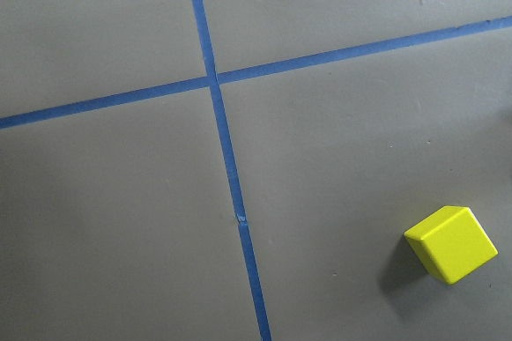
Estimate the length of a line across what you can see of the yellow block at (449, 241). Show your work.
Actual size ≈ 6.2 cm
Edge pixels: (431, 214), (470, 272)
Apparent size = √((470 − 431)² + (272 − 214)²) = 70 px
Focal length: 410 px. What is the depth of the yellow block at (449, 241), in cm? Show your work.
Distance = focal length × actual size ÷ apparent size = 410 × 6.2 ÷ 70 = 36.3 cm
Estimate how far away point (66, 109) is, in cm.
38.2
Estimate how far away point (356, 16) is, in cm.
38.1
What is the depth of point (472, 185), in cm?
38.9
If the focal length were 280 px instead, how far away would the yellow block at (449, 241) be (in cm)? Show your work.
Distance = focal length × actual size ÷ apparent size = 280 × 6.2 ÷ 70 = 24.8 cm
